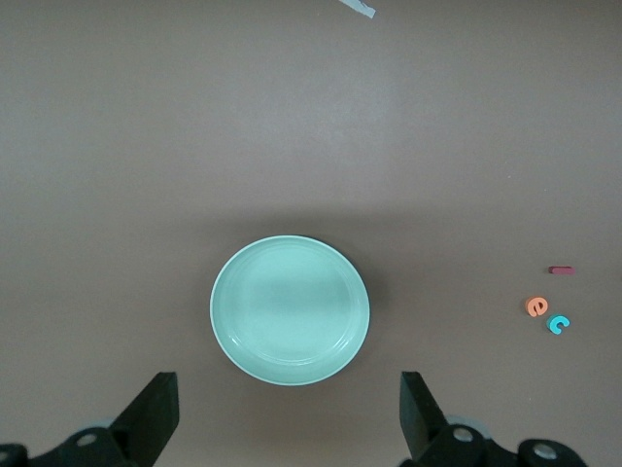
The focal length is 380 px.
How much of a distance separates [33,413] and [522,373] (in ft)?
2.221

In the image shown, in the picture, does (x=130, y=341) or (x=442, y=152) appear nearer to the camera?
(x=442, y=152)

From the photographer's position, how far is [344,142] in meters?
0.448

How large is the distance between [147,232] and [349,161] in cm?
26.7

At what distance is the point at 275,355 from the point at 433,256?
241mm

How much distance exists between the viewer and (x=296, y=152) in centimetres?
45.1

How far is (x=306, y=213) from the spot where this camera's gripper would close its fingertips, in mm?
314

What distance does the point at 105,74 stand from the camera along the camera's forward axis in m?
0.438

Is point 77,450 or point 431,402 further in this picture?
point 431,402

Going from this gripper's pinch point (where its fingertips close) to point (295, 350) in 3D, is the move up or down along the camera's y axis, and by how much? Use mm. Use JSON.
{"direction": "down", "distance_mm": 85}

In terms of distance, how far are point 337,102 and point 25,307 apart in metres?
0.485

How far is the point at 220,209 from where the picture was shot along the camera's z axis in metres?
0.466

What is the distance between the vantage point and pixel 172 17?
425mm

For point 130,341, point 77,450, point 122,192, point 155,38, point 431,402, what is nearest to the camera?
point 77,450

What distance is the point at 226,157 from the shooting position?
1.489ft

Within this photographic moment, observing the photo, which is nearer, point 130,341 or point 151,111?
point 151,111

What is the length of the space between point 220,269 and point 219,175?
11.9 cm

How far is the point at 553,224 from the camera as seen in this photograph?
1.512 feet

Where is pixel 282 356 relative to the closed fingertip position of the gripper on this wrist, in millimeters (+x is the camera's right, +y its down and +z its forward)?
(-31, 93, 329)

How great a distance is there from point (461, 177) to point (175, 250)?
36.5 cm

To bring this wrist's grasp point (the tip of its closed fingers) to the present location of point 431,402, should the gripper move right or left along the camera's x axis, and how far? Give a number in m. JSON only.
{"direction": "right", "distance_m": 0.049}

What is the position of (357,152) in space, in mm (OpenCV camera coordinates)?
(52, -102, 450)

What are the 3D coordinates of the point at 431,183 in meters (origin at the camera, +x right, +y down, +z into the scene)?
(0.143, -0.066, 0.455)

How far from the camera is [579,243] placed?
1.526 ft

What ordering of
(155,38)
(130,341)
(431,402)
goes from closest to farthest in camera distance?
(431,402), (155,38), (130,341)

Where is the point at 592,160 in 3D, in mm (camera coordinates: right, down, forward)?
(332, -93, 445)

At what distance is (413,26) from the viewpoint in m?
0.422
